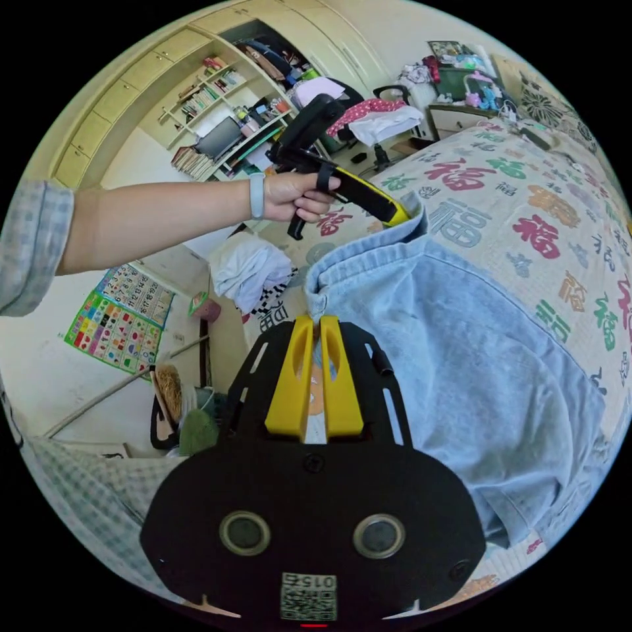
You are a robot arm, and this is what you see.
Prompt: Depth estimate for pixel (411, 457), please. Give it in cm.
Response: About 4.4 cm.

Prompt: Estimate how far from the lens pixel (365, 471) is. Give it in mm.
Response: About 42 mm.

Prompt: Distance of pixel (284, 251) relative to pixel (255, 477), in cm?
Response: About 77.1 cm.

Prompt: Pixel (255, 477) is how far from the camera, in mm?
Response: About 40 mm.

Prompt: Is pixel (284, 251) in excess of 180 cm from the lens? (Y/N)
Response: N.

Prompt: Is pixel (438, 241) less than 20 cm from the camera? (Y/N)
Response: N.

